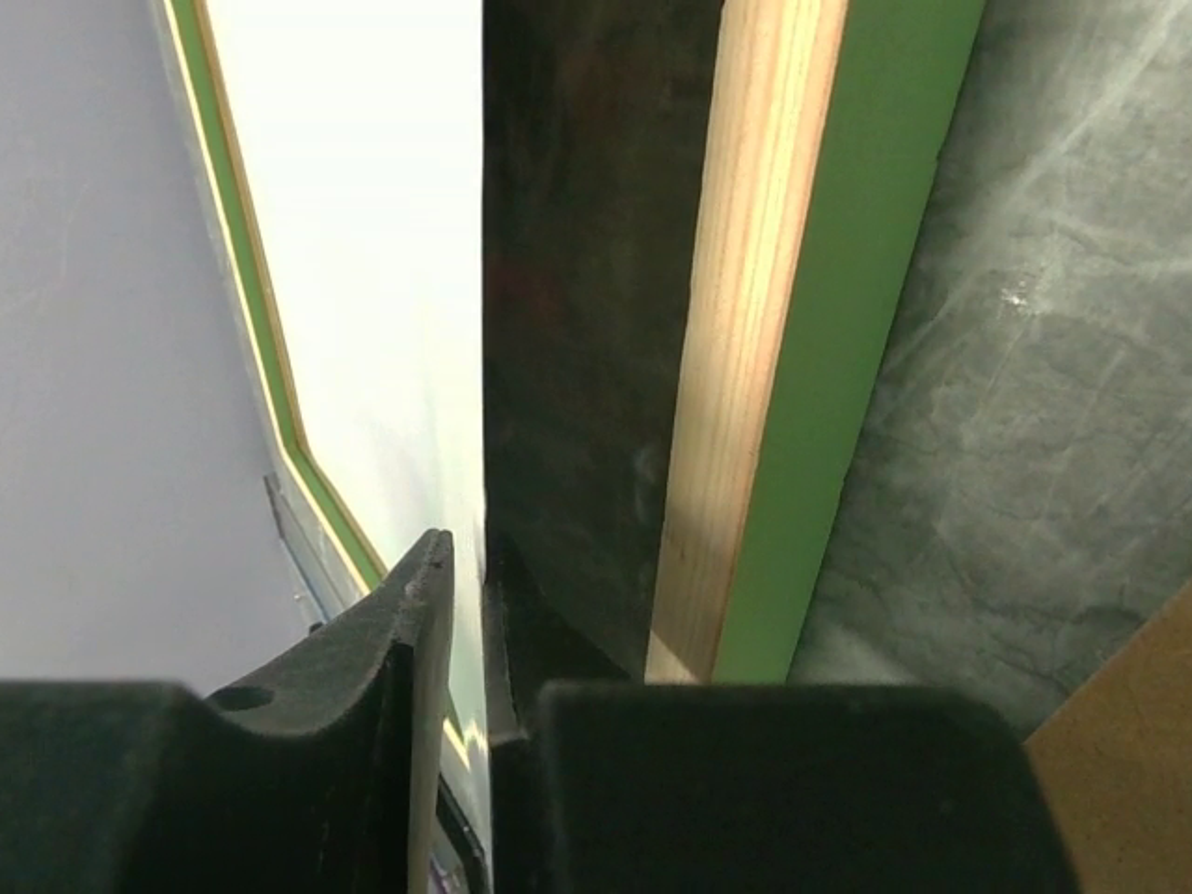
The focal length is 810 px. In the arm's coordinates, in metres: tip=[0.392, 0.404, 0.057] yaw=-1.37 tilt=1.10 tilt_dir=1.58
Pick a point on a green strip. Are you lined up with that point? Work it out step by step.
Green strip: at (853, 297)
Spot straight below the gripper: (639, 479)
Gap right in the image ≈ 0.042 m
Gap up in the image ≈ 0.064 m
Image right, in the arm's axes = (cos(yaw), sin(yaw)) = (cos(-1.37), sin(-1.37)) = (0.199, -0.980)
Image up, in the arm's axes = (-sin(yaw), cos(yaw)) = (0.980, 0.199)
Move = gap right × image right + gap up × image up = 0.042 × (0.199, -0.980) + 0.064 × (0.980, 0.199) = (0.071, -0.028) m
Goal = tip + move = (0.392, 0.404) + (0.071, -0.028) = (0.463, 0.376) m
Length of the move = √(0.071² + (-0.028)²) = 0.076 m
Lined up (within 0.02 m)? 0.076 ≥ 0.02, so no
